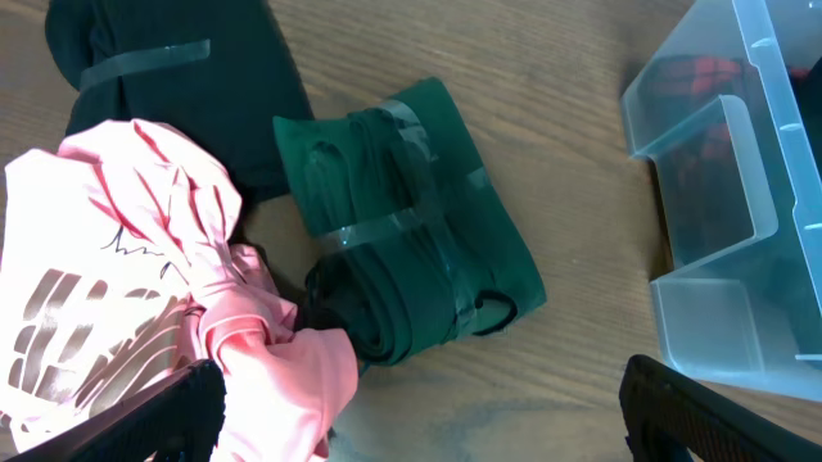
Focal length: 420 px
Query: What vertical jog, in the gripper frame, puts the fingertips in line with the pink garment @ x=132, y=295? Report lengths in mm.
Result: Shift 56 millimeters down.
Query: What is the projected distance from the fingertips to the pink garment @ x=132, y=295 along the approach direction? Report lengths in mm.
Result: 112 millimeters.
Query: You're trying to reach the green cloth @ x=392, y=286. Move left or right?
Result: Left, I think.
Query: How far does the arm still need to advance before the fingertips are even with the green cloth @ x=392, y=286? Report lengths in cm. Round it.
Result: Around 12 centimeters to go.
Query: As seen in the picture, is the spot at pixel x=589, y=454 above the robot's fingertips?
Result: No.
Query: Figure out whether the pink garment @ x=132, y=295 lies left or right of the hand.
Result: Confirmed: left.
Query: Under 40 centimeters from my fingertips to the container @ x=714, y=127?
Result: yes
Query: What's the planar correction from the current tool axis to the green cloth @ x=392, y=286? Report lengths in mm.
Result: Shift 11 millimeters left and 57 millimeters down.
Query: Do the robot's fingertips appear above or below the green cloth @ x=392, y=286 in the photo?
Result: The robot's fingertips appear below the green cloth @ x=392, y=286 in the photo.
